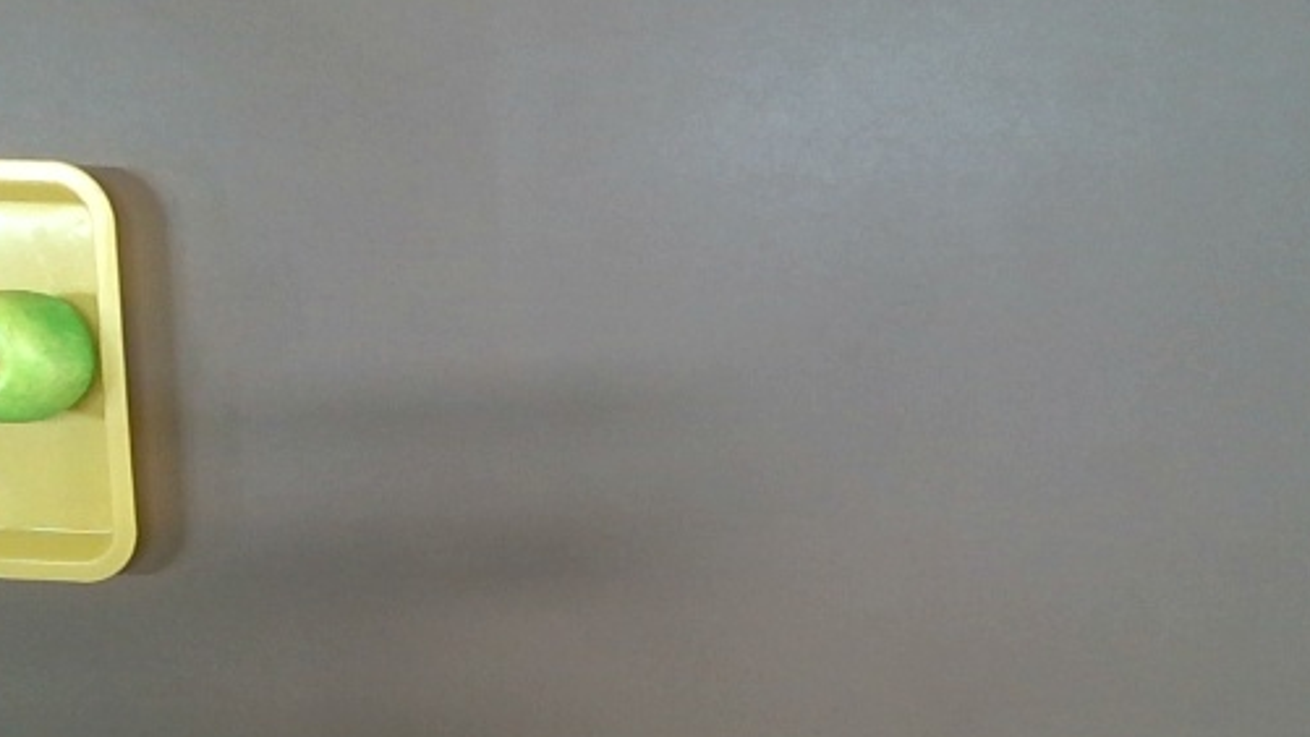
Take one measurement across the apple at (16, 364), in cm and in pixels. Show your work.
Physical span ~ 7.6 cm
Endpoints: (16, 291), (16, 422)
Span in the image = 422 - 291 = 131 px
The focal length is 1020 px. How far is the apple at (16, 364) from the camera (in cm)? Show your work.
Depth = focal length * physical span / span in the image = 1020 * 7.6 / 131 = 59.2 cm
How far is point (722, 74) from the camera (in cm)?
59.1
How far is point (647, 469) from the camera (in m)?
0.641
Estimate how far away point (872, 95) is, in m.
0.589
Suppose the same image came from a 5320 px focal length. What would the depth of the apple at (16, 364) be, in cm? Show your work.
Depth = focal length * physical span / span in the image = 5320 * 7.6 / 131 = 308.6 cm
